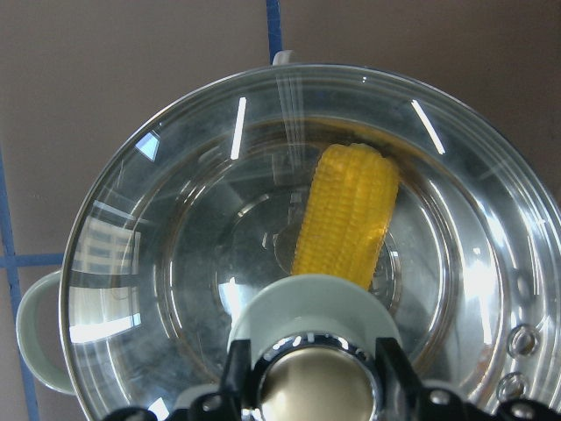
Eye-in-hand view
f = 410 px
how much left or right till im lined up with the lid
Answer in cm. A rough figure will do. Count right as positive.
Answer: -7
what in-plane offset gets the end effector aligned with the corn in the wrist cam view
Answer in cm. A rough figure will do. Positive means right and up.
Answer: [3, 5]
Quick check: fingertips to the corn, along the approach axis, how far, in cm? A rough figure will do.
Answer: 7
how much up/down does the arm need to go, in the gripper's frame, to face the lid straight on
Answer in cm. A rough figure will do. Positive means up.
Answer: 4
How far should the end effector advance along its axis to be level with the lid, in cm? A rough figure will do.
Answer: 10
